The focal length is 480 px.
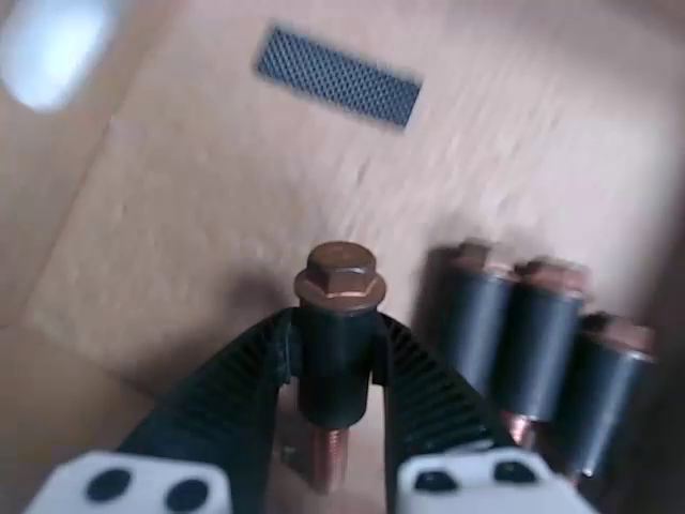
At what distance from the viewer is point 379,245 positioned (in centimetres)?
14.6

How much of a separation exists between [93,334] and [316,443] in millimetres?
72

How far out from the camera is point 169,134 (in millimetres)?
143

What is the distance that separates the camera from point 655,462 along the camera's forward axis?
134 millimetres

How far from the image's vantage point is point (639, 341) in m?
0.134

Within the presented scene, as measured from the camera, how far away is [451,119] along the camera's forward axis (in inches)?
5.82

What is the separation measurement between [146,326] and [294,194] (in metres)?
0.058

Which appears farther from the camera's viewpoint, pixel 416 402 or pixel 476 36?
pixel 476 36

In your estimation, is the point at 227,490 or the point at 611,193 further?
the point at 611,193

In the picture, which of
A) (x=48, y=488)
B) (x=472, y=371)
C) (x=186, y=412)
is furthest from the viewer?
(x=472, y=371)

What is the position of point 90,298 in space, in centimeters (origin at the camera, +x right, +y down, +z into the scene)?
(-7.6, 1.2, 14.2)

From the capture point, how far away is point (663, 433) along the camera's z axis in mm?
136

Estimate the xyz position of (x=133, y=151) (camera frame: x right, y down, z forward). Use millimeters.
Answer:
(-64, -31, 143)

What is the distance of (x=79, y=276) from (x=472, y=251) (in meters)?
0.115

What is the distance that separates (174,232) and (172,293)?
0.059ft

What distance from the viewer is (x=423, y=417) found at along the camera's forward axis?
0.093m

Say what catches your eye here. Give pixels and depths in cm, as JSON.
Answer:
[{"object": "dark strip", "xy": [336, 74], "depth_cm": 14.6}, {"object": "box floor", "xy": [214, 215], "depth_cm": 14.3}]

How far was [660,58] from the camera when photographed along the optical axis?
152 millimetres
